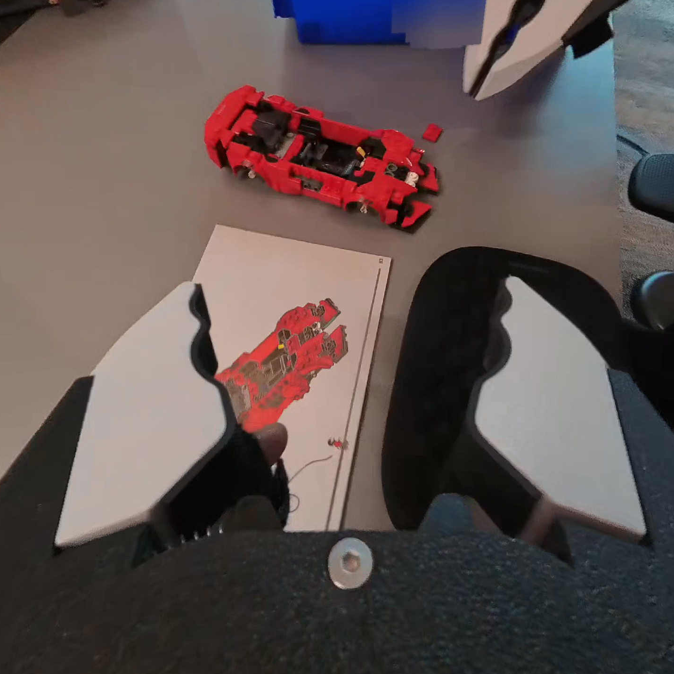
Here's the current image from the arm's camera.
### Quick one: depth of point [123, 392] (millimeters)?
Around 84mm.

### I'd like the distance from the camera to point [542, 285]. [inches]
8.8in or so.

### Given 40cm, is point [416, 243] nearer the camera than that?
yes

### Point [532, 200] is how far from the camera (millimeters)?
Roughly 270mm from the viewpoint.

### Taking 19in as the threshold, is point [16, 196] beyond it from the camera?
no

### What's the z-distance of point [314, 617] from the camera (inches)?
That's 1.9in.

